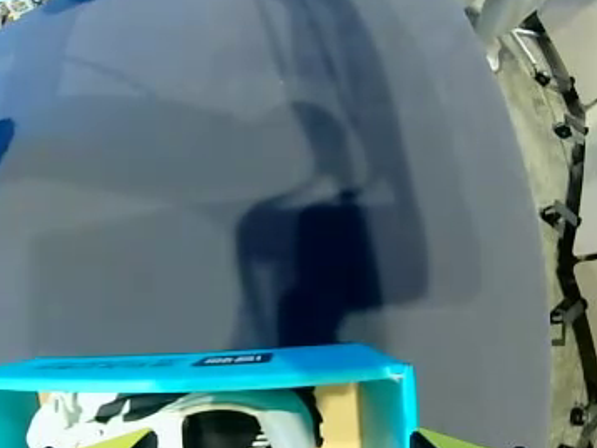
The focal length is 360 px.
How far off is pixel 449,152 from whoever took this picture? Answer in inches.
It's roughly 14.5 inches from the lens.
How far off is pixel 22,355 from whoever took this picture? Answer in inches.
It's roughly 11.8 inches from the lens.
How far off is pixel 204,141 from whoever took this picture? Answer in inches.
It's roughly 14.4 inches from the lens.
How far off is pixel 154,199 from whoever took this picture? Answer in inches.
It's roughly 13.7 inches from the lens.
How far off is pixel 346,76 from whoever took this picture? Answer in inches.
It's roughly 15.4 inches from the lens.
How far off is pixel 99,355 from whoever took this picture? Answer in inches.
It's roughly 12.0 inches from the lens.
